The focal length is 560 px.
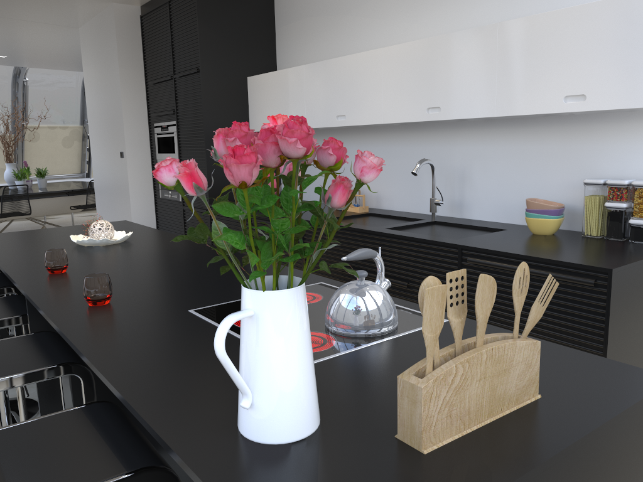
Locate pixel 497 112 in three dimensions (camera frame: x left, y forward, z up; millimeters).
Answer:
(-1002, 3179, 737)

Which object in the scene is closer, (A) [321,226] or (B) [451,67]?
(A) [321,226]

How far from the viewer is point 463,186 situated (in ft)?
12.7

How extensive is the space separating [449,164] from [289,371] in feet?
10.4

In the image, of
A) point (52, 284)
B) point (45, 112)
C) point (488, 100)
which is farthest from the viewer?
point (45, 112)

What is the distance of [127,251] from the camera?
297cm

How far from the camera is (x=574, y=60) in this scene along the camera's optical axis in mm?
2786

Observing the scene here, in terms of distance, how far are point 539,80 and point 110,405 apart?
8.54 feet

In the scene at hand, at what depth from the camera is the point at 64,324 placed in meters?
1.76

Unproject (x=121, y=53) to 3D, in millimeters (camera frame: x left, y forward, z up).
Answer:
(2136, 5948, 2002)

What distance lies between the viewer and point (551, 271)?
99.2 inches

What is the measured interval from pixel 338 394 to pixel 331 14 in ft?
13.8

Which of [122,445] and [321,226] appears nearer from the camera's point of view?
[321,226]

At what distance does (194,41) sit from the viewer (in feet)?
16.6

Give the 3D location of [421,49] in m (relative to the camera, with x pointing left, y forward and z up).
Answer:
(-0.64, 3.56, 1.23)

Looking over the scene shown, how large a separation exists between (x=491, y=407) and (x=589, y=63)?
7.39 feet

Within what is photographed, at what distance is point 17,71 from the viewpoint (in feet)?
36.3

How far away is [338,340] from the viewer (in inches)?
60.8

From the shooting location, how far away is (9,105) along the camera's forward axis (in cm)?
1134

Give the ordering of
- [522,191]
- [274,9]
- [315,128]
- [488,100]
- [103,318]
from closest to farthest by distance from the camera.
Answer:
[103,318]
[488,100]
[522,191]
[315,128]
[274,9]

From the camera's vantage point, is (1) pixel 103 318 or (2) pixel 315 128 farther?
(2) pixel 315 128

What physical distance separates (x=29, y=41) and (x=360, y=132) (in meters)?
5.71

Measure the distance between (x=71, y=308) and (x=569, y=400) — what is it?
158cm
